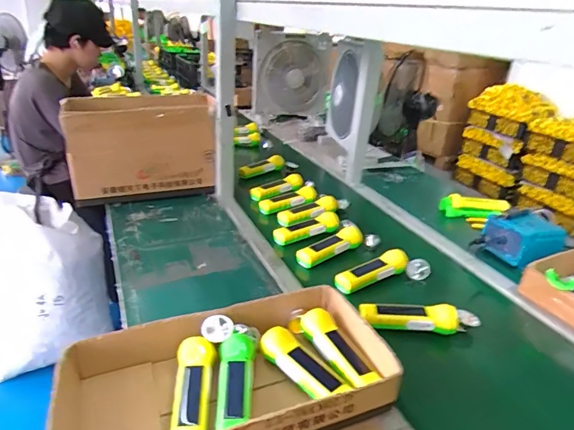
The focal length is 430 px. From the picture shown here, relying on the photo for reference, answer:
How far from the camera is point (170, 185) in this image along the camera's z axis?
3.858 ft

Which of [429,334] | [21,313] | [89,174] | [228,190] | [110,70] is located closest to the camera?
[429,334]

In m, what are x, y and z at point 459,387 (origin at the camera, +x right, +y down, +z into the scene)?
(0.277, 0.277, 0.687)

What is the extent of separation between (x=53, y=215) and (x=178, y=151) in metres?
0.676

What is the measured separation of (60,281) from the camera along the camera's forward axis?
144.1 centimetres

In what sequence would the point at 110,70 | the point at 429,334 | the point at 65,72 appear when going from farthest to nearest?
the point at 110,70, the point at 65,72, the point at 429,334

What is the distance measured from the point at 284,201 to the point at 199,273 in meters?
0.363

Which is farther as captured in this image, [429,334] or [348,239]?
[348,239]

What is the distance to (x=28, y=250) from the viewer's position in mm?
1419

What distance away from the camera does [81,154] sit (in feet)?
3.523

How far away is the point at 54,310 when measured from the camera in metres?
1.424

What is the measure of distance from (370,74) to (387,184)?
345 mm

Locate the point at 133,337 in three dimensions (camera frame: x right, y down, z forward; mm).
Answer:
(-223, 177, 621)

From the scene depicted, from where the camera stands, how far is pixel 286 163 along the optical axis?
1428 mm

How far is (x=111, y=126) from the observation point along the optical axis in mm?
1067

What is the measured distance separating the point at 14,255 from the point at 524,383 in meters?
1.500

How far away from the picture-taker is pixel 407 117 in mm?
1907

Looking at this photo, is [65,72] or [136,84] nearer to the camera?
[65,72]

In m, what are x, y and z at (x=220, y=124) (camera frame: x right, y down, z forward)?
(-0.173, -0.237, 1.117)

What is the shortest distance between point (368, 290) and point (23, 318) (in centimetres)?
117.2

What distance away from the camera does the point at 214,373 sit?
60.9 centimetres

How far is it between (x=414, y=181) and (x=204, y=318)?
3.313 feet

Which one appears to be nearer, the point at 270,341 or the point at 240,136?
the point at 270,341
